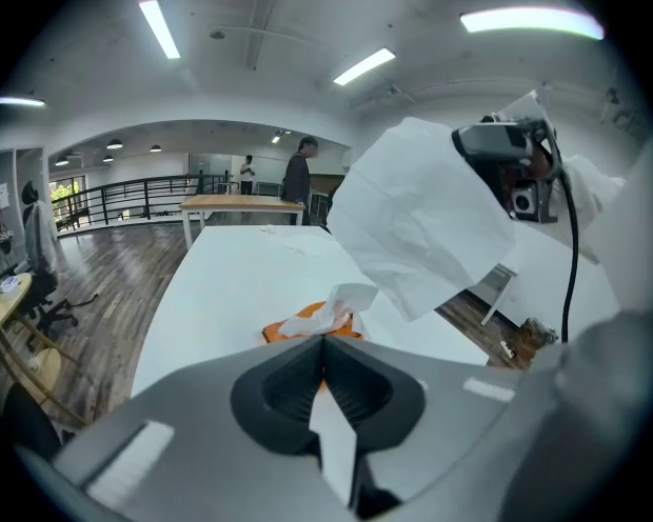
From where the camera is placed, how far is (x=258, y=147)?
158.52 inches

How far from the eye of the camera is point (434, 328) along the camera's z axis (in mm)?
291

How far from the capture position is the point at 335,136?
293.4 centimetres

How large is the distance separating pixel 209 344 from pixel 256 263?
258mm

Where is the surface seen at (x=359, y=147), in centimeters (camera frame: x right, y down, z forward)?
(78.4, -261.4, 317.3)

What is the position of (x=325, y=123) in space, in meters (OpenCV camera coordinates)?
(0.014, -2.893, 2.712)

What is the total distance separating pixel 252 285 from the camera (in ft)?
1.100

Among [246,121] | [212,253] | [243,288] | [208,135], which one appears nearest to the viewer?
[243,288]

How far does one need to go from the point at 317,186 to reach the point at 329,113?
2334 millimetres

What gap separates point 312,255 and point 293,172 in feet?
4.487

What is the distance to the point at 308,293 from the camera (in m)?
0.349

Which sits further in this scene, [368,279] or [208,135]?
[208,135]

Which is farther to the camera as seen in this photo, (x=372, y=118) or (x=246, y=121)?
(x=372, y=118)

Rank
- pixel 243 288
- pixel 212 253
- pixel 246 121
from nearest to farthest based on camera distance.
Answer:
pixel 243 288 → pixel 212 253 → pixel 246 121

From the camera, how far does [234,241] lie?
518mm

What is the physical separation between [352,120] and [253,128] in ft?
9.772

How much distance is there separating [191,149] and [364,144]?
4792 millimetres

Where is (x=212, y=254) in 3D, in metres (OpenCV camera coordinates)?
(-0.347, -0.021, 0.417)

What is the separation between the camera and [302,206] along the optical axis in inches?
58.82

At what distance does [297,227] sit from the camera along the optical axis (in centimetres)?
77.5

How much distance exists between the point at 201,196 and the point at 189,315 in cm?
177.0

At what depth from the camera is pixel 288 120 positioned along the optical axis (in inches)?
94.52

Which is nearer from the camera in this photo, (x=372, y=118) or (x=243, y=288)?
(x=243, y=288)
